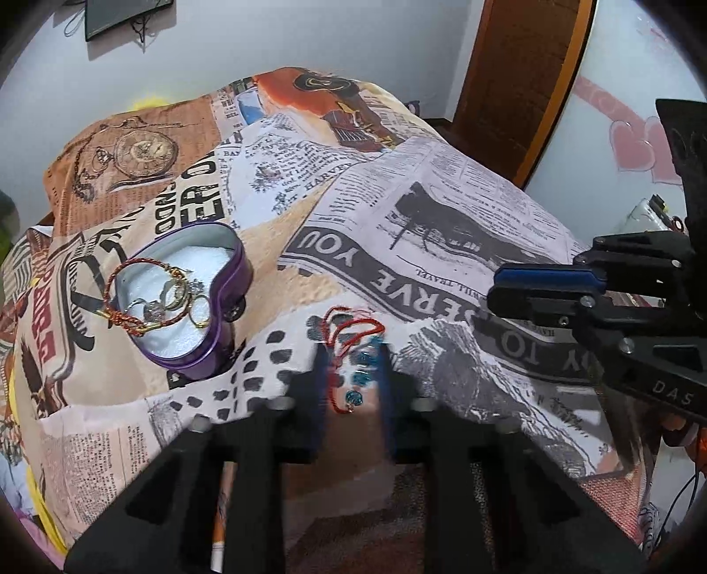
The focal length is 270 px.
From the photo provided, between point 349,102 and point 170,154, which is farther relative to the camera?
point 349,102

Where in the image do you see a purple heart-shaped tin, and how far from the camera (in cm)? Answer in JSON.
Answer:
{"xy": [201, 305], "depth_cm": 13.9}

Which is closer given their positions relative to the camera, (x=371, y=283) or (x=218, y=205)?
(x=371, y=283)

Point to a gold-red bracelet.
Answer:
(133,296)

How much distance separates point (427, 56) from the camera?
130.1cm

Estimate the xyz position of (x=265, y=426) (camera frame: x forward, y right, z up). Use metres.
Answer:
(0.069, -0.026, -0.042)

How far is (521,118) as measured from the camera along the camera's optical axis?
1.291 meters

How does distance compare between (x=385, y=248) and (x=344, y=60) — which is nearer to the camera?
(x=385, y=248)

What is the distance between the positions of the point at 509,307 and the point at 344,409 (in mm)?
87

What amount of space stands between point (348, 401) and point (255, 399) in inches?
1.70

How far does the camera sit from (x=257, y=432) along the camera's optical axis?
66 mm

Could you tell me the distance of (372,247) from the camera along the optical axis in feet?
0.556

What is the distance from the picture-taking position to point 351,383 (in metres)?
0.116

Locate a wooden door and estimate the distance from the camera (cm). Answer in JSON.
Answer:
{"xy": [522, 80], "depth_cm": 112.4}

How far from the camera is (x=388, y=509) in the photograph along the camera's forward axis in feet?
0.256

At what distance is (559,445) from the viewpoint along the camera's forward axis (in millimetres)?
81

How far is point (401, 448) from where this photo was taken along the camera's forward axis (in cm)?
6.7

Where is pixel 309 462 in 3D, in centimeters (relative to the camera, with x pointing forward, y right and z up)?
(6.7, -1.3, -5.2)

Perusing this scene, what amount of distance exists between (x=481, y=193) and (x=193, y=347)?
29.9cm

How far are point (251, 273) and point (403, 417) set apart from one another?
0.476ft
